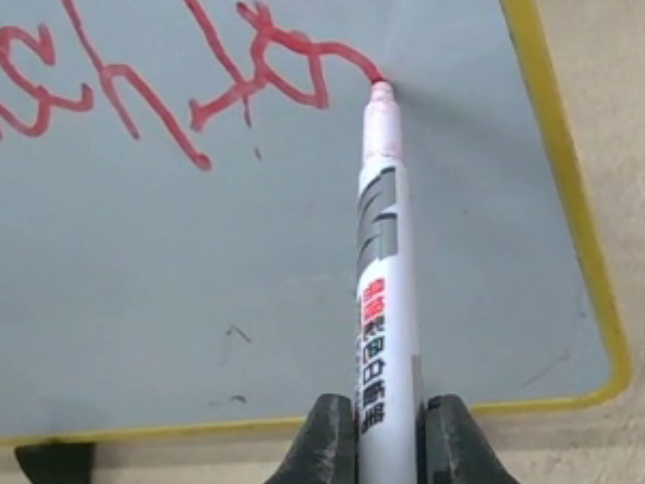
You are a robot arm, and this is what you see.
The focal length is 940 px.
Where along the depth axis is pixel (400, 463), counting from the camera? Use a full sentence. Pixel (400, 463) has a depth from the camera of 4.8 inches.
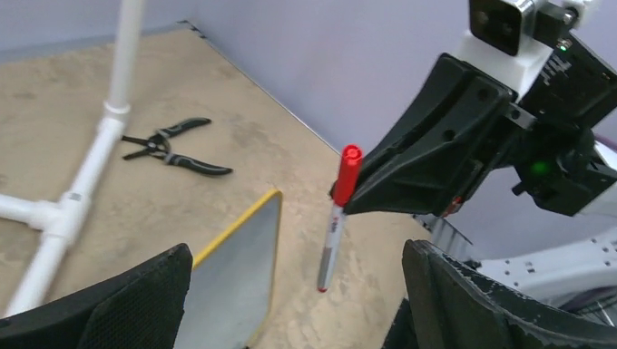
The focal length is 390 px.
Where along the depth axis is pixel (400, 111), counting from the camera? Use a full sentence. Pixel (400, 111) has a depth from the camera of 30.8 inches.
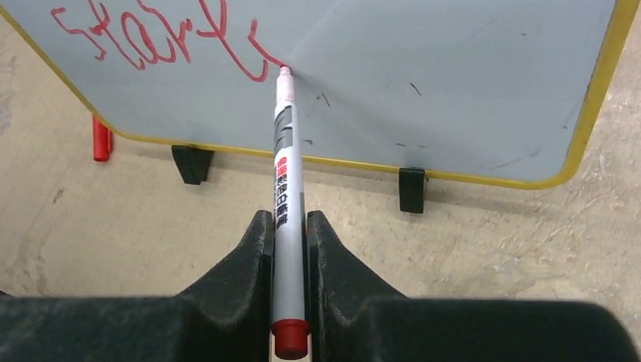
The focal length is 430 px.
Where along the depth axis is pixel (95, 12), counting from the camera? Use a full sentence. Pixel (95, 12) has a depth from the camera of 8.2 inches.
